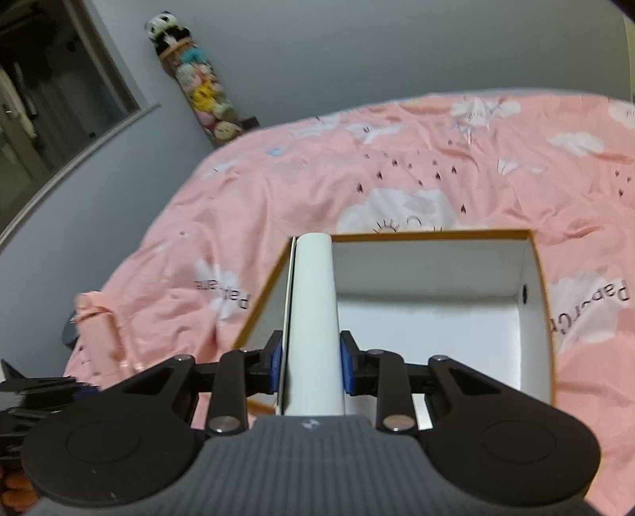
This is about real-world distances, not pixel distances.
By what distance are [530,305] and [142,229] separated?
5.516 ft

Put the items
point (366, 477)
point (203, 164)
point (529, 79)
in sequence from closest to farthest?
point (366, 477) < point (203, 164) < point (529, 79)

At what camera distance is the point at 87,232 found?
1.095 metres

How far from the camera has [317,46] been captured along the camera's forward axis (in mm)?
1437

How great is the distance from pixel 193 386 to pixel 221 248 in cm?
44.4

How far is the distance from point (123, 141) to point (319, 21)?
4.372 feet

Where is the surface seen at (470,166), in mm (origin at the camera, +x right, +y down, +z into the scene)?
(254, -174, 430)

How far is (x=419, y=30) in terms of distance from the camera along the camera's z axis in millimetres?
1222

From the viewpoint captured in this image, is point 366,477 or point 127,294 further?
point 127,294

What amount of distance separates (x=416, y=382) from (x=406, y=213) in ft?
1.218

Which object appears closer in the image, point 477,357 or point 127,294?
point 477,357

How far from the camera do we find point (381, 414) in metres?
0.061

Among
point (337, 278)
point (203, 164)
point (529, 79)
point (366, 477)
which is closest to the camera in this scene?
point (366, 477)

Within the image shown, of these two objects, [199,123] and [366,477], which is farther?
[199,123]

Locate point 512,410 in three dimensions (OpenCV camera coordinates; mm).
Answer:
(47, 34, 54)

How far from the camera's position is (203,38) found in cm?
143.5

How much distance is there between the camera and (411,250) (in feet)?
1.013

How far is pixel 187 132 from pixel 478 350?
1.976m

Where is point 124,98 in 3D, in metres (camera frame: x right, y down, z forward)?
(-1.254, -1.104, 1.343)

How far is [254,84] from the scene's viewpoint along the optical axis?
1709mm

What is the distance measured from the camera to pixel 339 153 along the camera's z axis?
547mm

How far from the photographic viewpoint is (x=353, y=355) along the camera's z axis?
4.00 inches

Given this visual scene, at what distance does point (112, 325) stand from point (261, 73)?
6.580ft
